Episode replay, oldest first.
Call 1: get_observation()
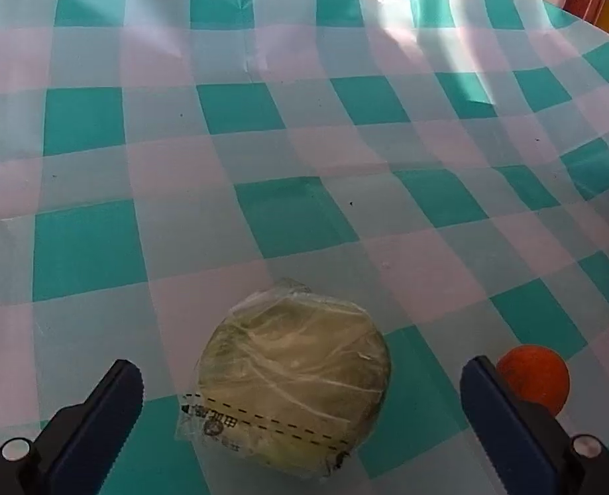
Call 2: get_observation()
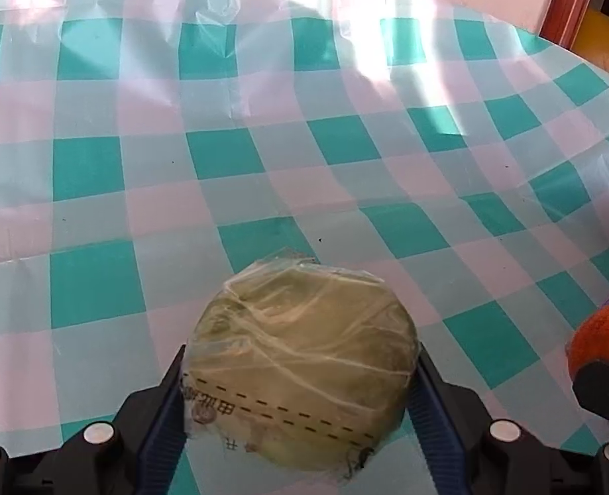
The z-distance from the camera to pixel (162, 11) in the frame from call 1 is 27.0cm.
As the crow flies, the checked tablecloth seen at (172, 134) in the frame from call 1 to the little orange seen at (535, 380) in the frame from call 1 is 24.6cm.
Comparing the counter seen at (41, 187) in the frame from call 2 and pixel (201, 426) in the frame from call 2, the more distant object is the counter seen at (41, 187) in the frame from call 2.
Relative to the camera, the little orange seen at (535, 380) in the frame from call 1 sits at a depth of 13.8cm.
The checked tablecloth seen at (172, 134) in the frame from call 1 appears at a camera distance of 25.1cm.
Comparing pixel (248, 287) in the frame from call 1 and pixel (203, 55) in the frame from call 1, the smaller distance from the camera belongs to pixel (248, 287) in the frame from call 1.
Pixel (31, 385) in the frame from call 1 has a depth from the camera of 12.6cm.
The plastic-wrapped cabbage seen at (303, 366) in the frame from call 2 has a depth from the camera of 9.1cm.
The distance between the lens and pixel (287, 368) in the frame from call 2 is 9.1cm.
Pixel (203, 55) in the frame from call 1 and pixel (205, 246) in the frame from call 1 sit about 18.3cm from each other.
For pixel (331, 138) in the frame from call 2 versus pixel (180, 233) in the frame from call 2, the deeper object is pixel (331, 138) in the frame from call 2.
